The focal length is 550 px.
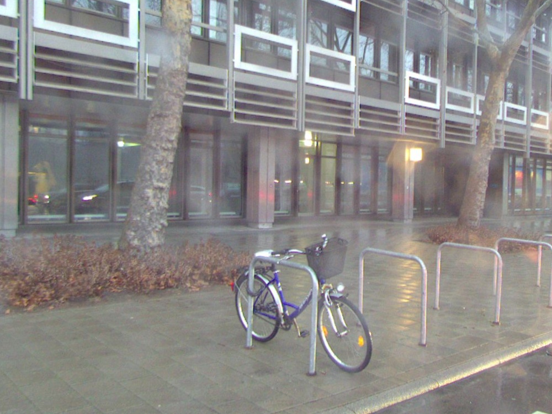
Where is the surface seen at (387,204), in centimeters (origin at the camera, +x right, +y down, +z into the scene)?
(568, -13, 2749)

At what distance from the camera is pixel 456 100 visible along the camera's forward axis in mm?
23194

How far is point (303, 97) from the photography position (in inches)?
624

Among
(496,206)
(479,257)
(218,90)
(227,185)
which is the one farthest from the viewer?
(496,206)

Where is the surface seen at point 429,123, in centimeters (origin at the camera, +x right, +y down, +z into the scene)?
(626, -326, 2192)

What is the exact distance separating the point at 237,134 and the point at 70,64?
9.12 metres

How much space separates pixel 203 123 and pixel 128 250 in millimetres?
10131

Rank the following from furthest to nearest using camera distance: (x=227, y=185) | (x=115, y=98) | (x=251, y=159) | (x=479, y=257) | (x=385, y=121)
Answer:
(x=227, y=185) → (x=385, y=121) → (x=251, y=159) → (x=115, y=98) → (x=479, y=257)

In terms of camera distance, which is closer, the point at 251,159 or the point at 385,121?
the point at 251,159

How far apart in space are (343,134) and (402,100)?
103 inches

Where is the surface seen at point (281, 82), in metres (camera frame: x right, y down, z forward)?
(0.18, -3.37, 15.37)

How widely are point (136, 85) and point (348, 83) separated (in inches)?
283

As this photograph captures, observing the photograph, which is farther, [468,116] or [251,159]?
[468,116]

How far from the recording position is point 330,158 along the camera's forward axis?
23.5 meters

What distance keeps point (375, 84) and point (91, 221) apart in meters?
10.6

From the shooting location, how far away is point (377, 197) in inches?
1098

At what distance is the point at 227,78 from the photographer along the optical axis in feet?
46.8

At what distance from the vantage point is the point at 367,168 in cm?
2844

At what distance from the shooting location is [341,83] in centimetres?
1702

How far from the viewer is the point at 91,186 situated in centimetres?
2734

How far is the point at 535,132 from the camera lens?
25.9 meters

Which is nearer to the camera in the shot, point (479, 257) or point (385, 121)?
point (479, 257)

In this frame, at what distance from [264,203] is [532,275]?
902cm
